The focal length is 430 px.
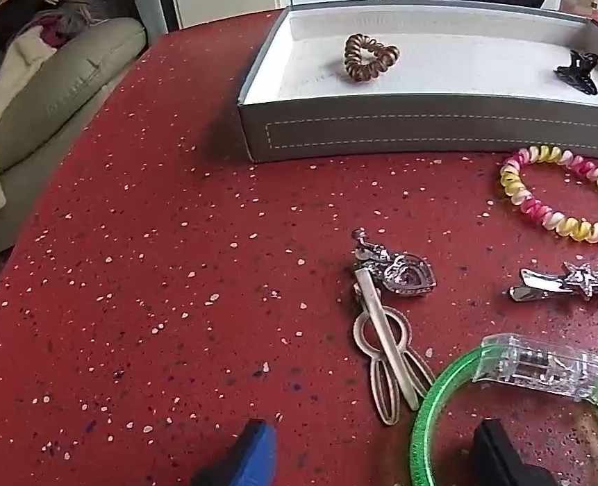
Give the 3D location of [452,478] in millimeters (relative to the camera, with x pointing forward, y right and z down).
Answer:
(104, 43, 67)

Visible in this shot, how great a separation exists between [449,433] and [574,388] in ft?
0.14

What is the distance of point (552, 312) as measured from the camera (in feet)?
0.45

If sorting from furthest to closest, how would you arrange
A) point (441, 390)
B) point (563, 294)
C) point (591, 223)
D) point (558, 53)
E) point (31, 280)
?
point (558, 53) > point (31, 280) > point (591, 223) > point (563, 294) > point (441, 390)

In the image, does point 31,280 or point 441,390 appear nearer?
point 441,390

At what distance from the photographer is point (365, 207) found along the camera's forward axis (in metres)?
0.19

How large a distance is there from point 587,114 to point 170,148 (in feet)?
0.80

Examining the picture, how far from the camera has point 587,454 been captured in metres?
0.10

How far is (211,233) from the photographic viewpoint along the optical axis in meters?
0.20

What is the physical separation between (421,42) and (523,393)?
30.7 cm

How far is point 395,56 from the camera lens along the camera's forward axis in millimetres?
267

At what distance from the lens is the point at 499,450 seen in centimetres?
8.3

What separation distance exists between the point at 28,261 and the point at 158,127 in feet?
0.42

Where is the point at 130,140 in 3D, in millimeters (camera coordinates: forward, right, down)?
(289, -123, -77)

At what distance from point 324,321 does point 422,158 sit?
10.8cm

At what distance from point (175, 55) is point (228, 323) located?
360mm

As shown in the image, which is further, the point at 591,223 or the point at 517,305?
the point at 591,223

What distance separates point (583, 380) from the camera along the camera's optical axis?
0.341ft

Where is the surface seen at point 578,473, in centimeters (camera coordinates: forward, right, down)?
(9.5, 8.3, 6.8)

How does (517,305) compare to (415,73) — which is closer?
(517,305)

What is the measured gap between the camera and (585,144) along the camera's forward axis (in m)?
0.19

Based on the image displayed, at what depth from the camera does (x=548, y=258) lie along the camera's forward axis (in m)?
0.15

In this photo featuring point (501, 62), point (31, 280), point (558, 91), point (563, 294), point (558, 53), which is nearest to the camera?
point (563, 294)
